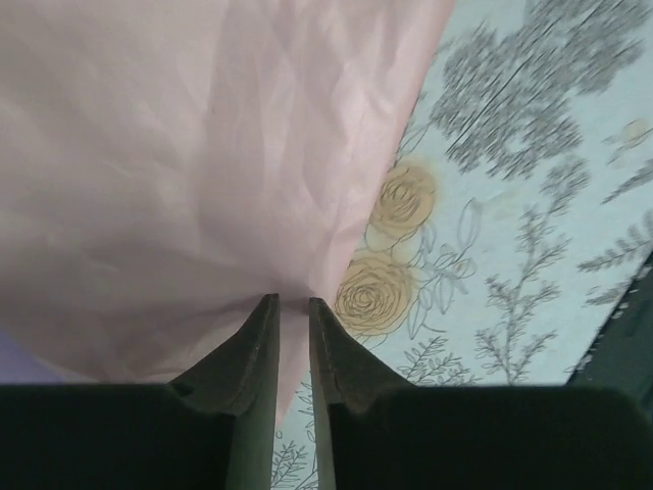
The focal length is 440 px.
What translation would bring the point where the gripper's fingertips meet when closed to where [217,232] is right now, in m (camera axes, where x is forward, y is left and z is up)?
(0.004, 0.028, 0.025)

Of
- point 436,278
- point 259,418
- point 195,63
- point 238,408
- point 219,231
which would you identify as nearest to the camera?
point 238,408

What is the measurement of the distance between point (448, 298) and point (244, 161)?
0.331ft

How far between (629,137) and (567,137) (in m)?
0.025

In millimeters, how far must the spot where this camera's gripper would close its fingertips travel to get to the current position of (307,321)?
29

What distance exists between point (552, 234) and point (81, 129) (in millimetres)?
176

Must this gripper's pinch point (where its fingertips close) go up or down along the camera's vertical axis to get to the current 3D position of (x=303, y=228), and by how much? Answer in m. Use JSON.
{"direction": "up", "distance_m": 0.026}

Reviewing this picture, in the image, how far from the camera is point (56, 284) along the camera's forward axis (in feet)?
0.496

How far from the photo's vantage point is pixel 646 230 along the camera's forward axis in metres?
0.186

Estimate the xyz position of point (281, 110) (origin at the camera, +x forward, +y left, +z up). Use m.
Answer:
(0.140, 0.015, 0.043)

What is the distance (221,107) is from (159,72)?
2.1cm

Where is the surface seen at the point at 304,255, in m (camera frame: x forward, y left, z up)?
(0.162, 0.008, -0.004)

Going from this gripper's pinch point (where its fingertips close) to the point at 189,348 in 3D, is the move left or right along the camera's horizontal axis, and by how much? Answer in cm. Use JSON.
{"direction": "left", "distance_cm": 4.5}

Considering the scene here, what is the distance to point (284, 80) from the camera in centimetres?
13.6

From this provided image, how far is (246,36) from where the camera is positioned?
130 mm

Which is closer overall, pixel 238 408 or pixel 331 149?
pixel 238 408

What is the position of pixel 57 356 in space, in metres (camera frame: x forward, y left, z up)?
(0.165, 0.105, -0.044)

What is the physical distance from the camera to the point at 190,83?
0.132 metres

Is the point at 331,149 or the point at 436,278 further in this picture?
the point at 436,278

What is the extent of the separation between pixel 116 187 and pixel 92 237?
0.068 ft

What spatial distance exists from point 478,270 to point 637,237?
0.069 m

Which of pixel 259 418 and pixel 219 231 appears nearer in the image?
pixel 259 418

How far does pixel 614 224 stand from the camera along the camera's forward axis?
0.183m

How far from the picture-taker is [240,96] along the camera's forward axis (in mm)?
136

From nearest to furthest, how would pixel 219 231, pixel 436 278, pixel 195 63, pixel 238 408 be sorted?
pixel 238 408 < pixel 195 63 < pixel 219 231 < pixel 436 278

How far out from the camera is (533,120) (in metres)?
0.160

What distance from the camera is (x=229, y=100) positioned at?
0.136m
